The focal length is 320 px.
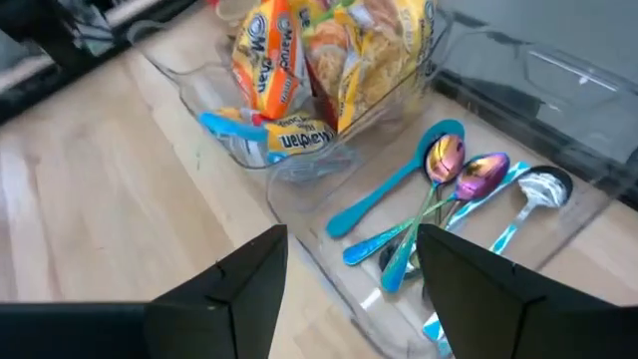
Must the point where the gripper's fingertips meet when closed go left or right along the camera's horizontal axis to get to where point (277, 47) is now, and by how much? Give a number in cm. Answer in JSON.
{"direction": "left", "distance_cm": 4.9}

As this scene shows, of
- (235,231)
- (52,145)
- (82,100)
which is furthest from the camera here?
(82,100)

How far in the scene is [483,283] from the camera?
0.069 metres

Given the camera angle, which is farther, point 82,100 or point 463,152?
point 82,100

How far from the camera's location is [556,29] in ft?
1.276

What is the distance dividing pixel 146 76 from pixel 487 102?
526 millimetres

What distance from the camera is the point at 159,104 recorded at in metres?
0.495

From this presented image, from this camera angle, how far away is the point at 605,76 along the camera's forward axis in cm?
34.2

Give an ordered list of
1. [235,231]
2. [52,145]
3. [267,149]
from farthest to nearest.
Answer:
[52,145]
[235,231]
[267,149]

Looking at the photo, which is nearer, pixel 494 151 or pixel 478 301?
pixel 478 301

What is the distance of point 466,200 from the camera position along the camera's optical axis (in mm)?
299

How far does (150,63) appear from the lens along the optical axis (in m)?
0.563

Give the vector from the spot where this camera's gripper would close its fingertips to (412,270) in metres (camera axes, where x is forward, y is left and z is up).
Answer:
(0.169, -0.069, -0.060)

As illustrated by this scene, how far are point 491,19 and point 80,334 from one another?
51.7 centimetres

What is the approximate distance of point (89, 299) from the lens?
1.138 feet

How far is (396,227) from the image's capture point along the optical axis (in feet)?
0.999

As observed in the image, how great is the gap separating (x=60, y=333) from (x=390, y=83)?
0.294 meters

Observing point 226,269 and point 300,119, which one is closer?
point 226,269

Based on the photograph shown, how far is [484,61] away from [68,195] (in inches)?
22.49

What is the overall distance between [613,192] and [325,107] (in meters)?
0.271

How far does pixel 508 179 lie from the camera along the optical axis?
301mm

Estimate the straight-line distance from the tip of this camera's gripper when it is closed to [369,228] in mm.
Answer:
212

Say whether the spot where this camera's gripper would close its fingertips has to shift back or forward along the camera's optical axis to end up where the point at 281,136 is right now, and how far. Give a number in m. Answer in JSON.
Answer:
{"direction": "forward", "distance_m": 0.175}

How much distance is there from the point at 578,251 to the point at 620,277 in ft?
0.099

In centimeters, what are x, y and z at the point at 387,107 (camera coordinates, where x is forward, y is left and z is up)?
(31.3, -6.5, 7.1)

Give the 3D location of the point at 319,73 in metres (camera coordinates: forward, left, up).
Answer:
(0.338, 0.001, 0.113)

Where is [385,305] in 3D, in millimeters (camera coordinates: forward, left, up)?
(277, -56, -109)
